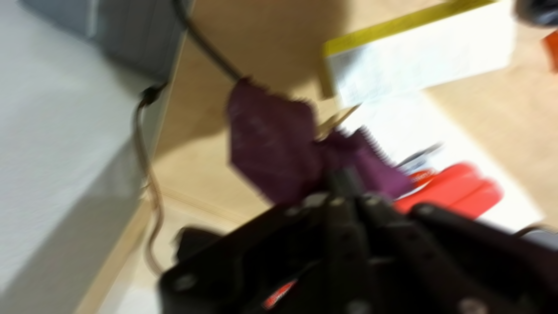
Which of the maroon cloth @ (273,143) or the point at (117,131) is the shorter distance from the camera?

maroon cloth @ (273,143)

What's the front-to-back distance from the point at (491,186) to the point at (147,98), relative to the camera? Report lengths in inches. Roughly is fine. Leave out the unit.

6

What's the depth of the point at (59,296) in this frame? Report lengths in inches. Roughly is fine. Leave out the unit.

21

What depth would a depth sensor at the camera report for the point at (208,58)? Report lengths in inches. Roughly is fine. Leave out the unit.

12

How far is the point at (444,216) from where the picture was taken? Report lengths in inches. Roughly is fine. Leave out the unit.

5

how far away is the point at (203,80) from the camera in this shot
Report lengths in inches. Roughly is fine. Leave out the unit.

13

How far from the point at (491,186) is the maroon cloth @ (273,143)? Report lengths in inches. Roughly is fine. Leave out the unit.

12

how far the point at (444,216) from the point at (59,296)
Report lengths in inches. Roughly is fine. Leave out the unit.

25

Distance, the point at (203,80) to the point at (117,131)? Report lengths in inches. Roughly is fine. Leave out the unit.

23

